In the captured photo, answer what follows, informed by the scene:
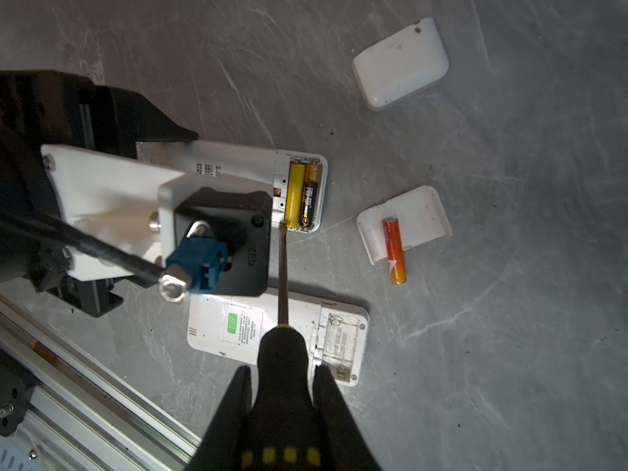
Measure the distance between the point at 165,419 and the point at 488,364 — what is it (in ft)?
0.932

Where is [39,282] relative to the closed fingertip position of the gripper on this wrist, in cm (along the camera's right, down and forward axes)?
(-10.5, -2.9, 0.5)

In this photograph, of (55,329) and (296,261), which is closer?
(296,261)

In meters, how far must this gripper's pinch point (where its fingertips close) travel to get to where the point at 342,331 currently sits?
0.109

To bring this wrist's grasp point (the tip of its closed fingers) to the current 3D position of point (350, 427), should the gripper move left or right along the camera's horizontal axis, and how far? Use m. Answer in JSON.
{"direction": "right", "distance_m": 0.021}

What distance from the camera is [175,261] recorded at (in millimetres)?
65

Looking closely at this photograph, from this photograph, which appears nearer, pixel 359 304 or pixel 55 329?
pixel 359 304

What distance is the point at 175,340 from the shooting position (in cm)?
22.4

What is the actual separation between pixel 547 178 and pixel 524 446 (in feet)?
0.572

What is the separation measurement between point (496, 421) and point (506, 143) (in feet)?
0.598

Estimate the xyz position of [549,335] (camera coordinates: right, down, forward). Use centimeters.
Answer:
(15.7, 6.2, 20.1)

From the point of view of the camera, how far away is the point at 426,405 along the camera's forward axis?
212 millimetres

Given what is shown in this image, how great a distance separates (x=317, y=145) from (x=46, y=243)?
165 mm

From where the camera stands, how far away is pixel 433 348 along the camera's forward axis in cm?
20.8

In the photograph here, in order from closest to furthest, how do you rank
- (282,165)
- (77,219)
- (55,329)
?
1. (77,219)
2. (282,165)
3. (55,329)

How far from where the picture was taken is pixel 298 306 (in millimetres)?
195

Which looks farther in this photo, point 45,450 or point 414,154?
point 45,450

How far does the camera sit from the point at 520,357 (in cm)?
20.4

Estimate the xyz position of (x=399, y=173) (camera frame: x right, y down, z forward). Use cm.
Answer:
(6.0, -4.2, 19.7)

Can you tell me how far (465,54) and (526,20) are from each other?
38 millimetres

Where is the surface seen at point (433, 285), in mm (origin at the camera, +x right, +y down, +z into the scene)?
(84, 33, 203)

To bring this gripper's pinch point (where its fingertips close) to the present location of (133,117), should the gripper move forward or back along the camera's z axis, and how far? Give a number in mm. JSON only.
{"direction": "forward", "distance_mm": 19}

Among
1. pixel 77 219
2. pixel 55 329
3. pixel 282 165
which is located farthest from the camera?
pixel 55 329

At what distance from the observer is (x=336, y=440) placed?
6.4cm

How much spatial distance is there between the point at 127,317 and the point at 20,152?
0.182 meters

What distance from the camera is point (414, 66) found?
178 millimetres

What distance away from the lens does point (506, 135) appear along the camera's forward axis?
0.624 ft
